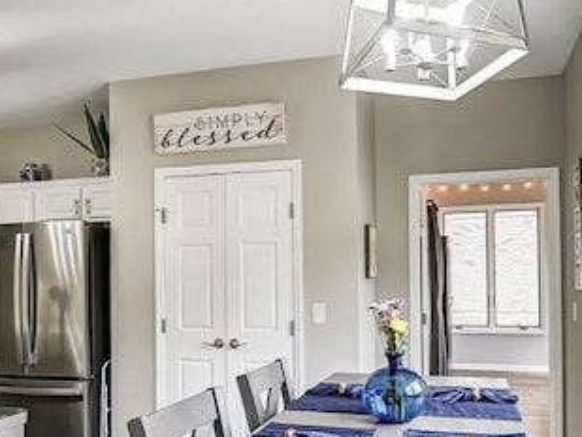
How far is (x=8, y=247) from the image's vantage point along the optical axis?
13.6ft

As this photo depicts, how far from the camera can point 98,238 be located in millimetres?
4120

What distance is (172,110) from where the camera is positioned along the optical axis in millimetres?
4046

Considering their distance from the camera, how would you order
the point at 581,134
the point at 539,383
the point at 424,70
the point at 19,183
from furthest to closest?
the point at 539,383 → the point at 19,183 → the point at 581,134 → the point at 424,70

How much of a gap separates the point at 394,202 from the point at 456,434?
258cm

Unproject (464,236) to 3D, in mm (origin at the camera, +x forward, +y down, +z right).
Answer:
(7474, 251, 2406)

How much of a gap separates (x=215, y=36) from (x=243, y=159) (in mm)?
785

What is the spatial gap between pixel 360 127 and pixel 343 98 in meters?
0.23

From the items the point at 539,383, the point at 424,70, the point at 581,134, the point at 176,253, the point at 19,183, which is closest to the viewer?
the point at 424,70

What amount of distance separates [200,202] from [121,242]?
26.7 inches

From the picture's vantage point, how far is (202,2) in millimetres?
2994

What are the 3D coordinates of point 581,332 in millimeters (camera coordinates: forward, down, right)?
(3086, 671, 1720)

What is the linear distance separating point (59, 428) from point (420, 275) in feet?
9.07

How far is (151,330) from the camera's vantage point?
3941 mm

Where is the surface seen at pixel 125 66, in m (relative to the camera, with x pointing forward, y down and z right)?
(3.93, -0.98, -1.07)

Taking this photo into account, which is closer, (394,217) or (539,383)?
(394,217)

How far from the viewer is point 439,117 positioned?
4.08 m

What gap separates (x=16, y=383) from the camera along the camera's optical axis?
405cm

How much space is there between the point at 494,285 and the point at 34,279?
18.2 feet

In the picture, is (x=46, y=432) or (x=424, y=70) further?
(x=46, y=432)

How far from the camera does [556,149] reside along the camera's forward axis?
150 inches

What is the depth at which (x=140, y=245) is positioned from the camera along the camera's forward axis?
4.05 meters

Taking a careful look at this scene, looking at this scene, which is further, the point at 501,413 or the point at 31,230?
the point at 31,230
